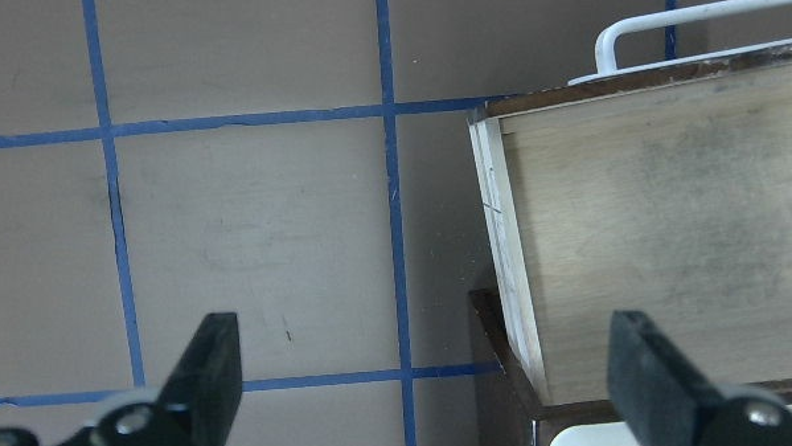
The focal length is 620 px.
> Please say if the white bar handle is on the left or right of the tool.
I'm going with right.
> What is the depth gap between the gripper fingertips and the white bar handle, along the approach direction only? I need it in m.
Roughly 0.237 m.
